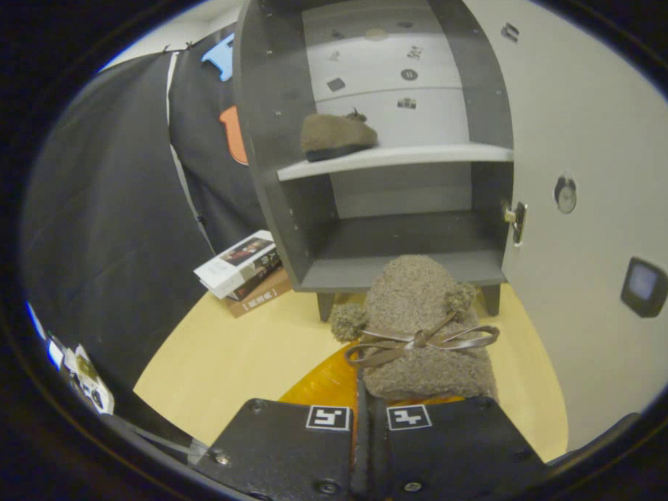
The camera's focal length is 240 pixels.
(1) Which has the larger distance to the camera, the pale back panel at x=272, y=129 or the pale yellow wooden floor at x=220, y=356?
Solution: The pale yellow wooden floor.
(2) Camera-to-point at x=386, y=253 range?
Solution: ~40.9 centimetres.
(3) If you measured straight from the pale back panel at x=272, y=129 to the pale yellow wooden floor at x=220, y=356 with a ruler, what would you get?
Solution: ~48.6 centimetres.
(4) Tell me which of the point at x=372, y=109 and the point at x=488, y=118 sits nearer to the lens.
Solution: The point at x=488, y=118.
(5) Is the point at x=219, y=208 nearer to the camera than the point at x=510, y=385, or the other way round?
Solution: The point at x=510, y=385.
